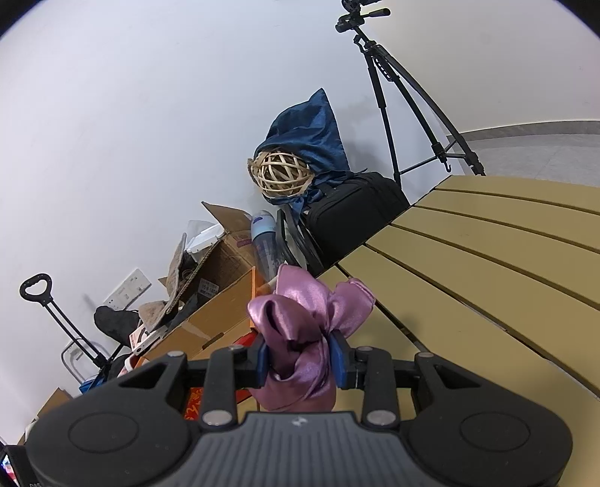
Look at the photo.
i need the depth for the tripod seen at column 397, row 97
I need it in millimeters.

975mm

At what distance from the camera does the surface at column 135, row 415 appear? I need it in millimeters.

51mm

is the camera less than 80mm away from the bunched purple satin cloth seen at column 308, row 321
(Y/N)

N

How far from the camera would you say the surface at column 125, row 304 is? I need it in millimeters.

1038mm

